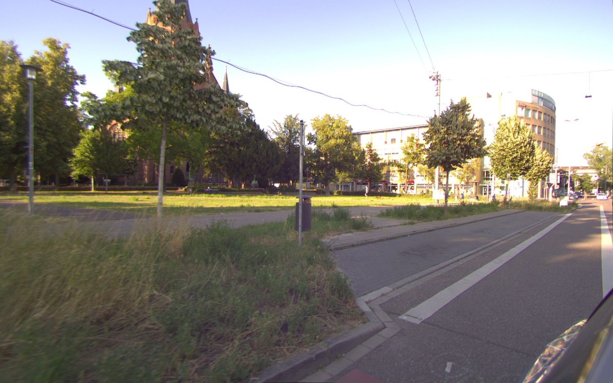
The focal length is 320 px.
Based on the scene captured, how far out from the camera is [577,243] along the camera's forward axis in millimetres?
9249

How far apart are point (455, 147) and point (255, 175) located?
113 ft

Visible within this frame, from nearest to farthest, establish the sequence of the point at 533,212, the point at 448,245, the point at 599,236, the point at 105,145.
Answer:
the point at 448,245
the point at 599,236
the point at 533,212
the point at 105,145

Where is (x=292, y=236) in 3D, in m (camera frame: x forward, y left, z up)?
(7.12, 0.21, -1.04)

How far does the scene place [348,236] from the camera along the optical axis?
28.9 feet

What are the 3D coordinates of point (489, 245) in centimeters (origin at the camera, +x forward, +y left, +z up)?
(882, -521, -154)

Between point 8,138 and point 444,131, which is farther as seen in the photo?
point 8,138

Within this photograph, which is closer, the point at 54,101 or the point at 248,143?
the point at 54,101

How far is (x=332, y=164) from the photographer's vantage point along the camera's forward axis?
186 ft

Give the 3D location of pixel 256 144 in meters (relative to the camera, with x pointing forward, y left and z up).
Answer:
(48.20, 6.99, 6.29)

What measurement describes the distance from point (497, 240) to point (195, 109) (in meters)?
9.33

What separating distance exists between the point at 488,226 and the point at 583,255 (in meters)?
5.68

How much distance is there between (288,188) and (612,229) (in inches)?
1746

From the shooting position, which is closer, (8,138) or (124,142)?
(8,138)

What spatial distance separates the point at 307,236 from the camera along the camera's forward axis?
799 cm

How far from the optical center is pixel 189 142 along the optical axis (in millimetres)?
39264

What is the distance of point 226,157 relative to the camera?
1803 inches

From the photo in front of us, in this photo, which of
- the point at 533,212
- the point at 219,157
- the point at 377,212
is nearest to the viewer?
the point at 377,212

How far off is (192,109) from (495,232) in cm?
1108

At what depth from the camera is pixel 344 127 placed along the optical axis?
56922 millimetres

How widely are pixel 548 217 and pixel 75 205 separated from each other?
2632cm

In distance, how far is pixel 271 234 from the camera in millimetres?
8440

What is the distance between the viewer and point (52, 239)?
15.3ft
